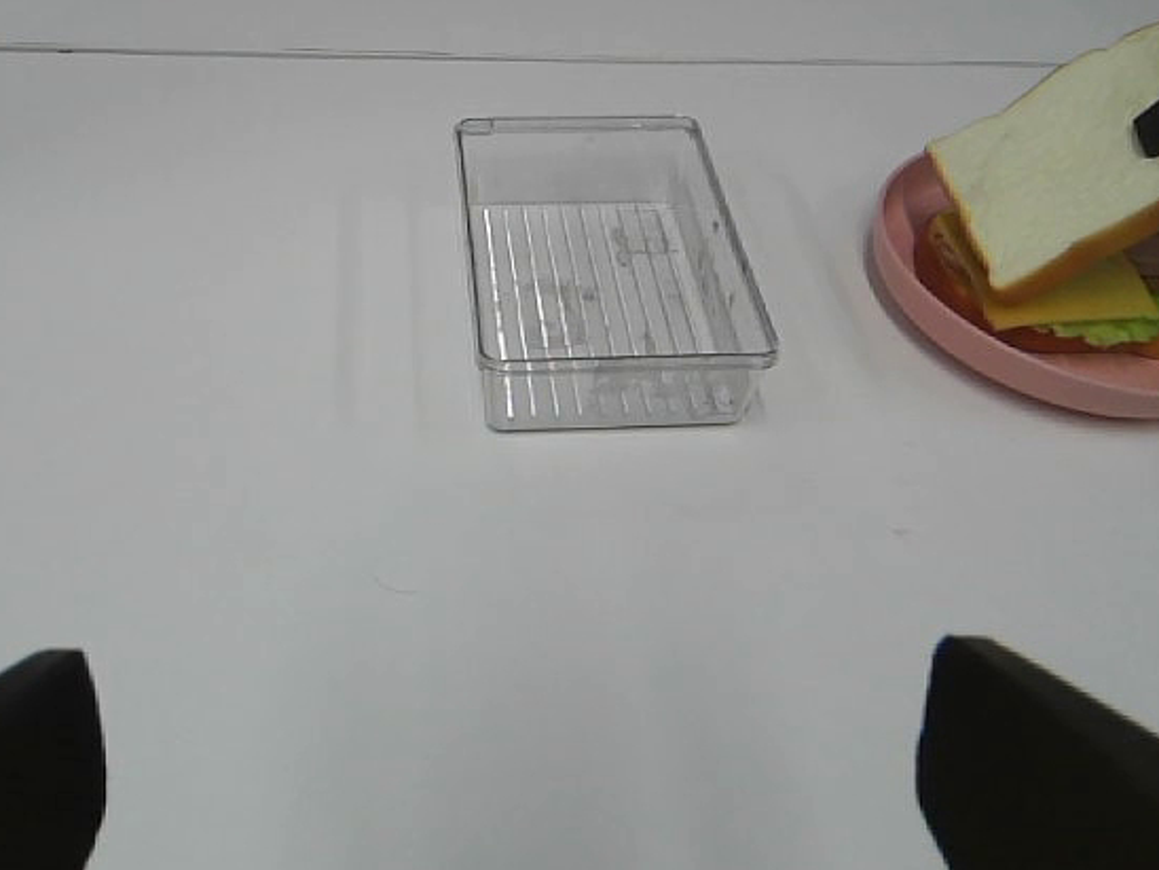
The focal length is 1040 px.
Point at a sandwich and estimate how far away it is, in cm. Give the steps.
Pixel: (1056, 250)
Edge pixels: (1052, 73), (1052, 350)
Span in the image = 350 - 73 = 277 px
True span ≈ 13.6 cm
Distance = focal length * true span / span in the image = 1040 * 13.6 / 277 = 51.1 cm
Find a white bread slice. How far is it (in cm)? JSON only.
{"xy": [1052, 183], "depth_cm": 50.1}
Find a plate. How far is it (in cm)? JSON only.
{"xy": [1094, 384], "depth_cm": 48.3}
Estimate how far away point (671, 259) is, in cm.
57.1
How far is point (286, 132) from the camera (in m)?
0.627
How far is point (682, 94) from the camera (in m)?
0.681
